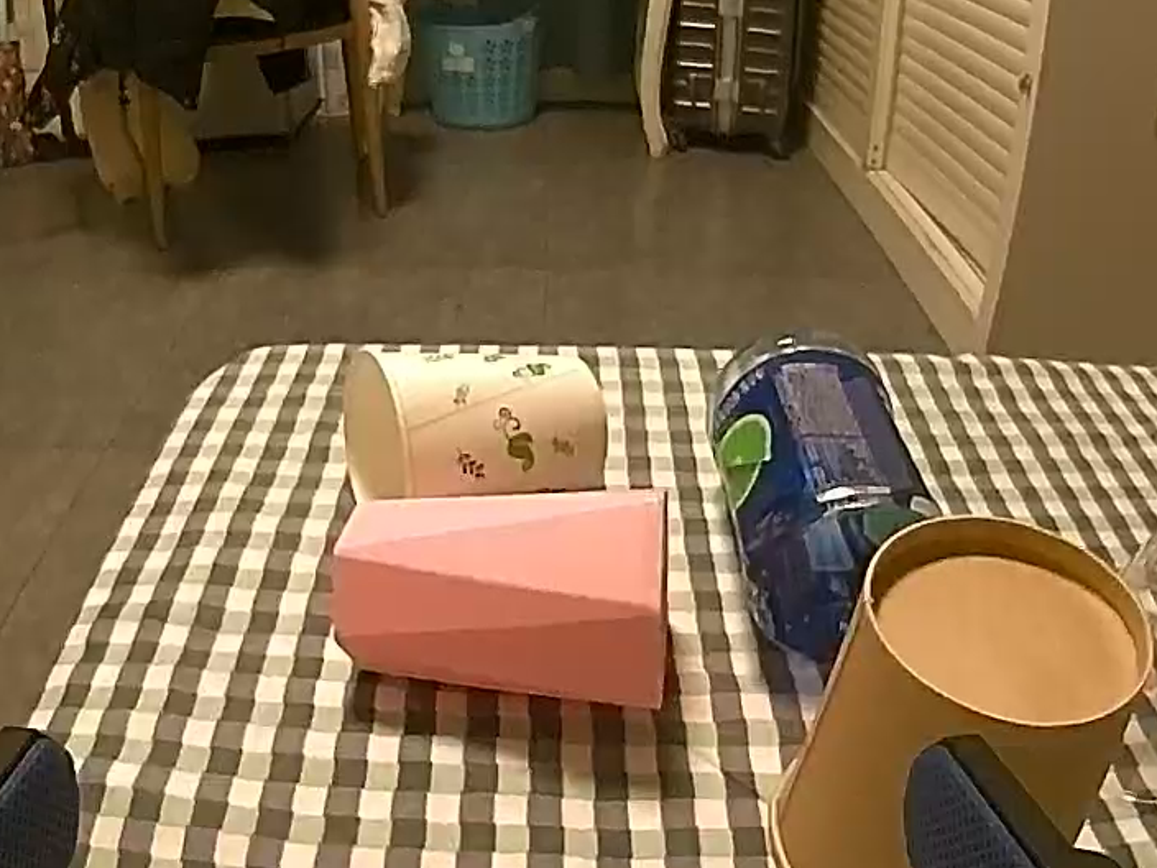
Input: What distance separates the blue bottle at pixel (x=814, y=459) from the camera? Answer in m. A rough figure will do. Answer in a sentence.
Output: The depth of the blue bottle at pixel (x=814, y=459) is 0.30 m.
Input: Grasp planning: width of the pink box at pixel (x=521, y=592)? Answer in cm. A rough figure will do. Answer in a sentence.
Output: The width of the pink box at pixel (x=521, y=592) is 5 cm.
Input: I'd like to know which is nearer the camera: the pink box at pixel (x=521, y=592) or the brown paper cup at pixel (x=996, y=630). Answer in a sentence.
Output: The nearer to the camera, of the pink box at pixel (x=521, y=592) and the brown paper cup at pixel (x=996, y=630), is the brown paper cup.
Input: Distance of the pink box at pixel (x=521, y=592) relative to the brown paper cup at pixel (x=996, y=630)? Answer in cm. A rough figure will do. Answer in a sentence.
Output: The vector from the brown paper cup at pixel (x=996, y=630) to the pink box at pixel (x=521, y=592) has a length of 12 cm.
